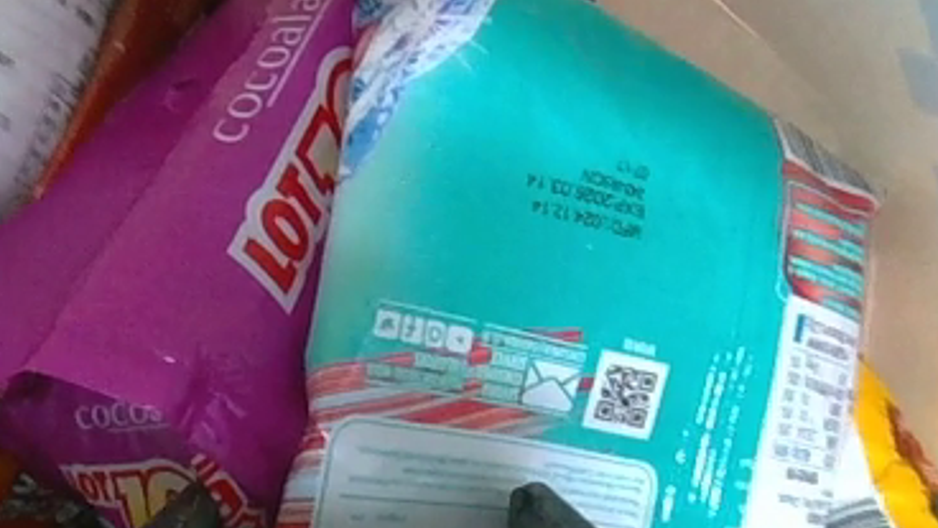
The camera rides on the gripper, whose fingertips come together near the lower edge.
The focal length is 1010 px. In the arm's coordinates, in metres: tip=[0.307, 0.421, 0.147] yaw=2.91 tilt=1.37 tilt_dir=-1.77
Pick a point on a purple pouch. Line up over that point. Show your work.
Purple pouch: at (131, 317)
Spot straight below the gripper: (368, 507)
Offset right in the image ≈ -0.029 m
Offset up in the image ≈ 0.019 m
Image right, in the arm's axes = (cos(yaw), sin(yaw)) = (cos(2.91), sin(2.91)) = (-0.973, 0.230)
Image up, in the arm's axes = (-sin(yaw), cos(yaw)) = (-0.230, -0.973)
Move = offset right × image right + offset up × image up = -0.029 × (-0.973, 0.230) + 0.019 × (-0.230, -0.973) = (0.024, -0.025) m
Goal = tip + move = (0.307, 0.421) + (0.024, -0.025) = (0.331, 0.396) m
Length of the move = √(0.024² + (-0.025)²) = 0.035 m
Lined up to begin with (within 0.02 m)? 0.035 ≥ 0.02, so no
